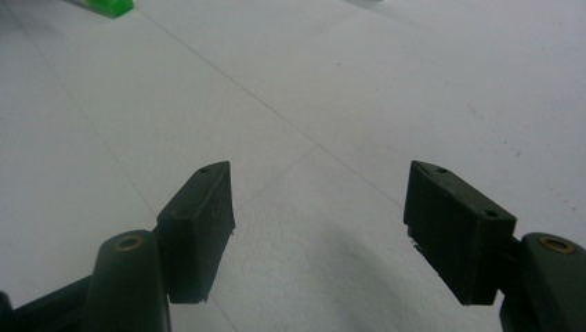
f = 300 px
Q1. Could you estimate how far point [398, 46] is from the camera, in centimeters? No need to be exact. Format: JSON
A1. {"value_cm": 23}

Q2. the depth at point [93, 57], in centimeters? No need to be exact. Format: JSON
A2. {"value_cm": 25}

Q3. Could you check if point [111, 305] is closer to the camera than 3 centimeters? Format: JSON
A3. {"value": false}

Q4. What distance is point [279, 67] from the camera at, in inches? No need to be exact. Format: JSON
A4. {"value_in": 9}

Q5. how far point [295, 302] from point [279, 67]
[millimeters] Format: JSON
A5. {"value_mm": 162}

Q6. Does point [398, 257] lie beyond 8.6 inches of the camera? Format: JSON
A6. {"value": false}

